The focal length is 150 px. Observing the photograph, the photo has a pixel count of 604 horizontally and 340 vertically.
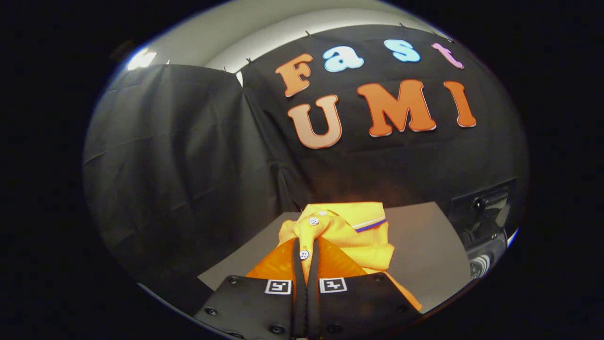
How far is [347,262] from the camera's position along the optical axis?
9.3 centimetres

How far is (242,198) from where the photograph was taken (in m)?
0.892

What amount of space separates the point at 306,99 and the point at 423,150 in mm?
763

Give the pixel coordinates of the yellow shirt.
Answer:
(346, 234)

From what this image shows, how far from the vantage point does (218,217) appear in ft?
2.480

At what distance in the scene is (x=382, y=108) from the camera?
665 mm

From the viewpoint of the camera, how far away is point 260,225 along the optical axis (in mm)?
955

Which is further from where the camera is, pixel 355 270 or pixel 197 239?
pixel 197 239

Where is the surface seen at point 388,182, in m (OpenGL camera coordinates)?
(0.469, -0.037, -0.798)

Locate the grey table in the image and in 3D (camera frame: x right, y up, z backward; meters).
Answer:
[425,245], at (0.206, -0.136, -0.180)

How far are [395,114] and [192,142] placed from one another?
1.101 m

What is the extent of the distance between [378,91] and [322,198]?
2.859 ft

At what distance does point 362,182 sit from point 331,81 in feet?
2.360

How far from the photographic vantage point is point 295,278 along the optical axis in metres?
0.074

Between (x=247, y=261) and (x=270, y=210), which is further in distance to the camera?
(x=270, y=210)

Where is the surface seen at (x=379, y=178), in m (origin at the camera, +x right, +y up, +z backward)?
(0.422, -0.015, -0.820)

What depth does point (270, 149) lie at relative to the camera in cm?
108.8

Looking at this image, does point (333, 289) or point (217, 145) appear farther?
point (217, 145)

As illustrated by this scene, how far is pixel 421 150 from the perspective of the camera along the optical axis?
634mm
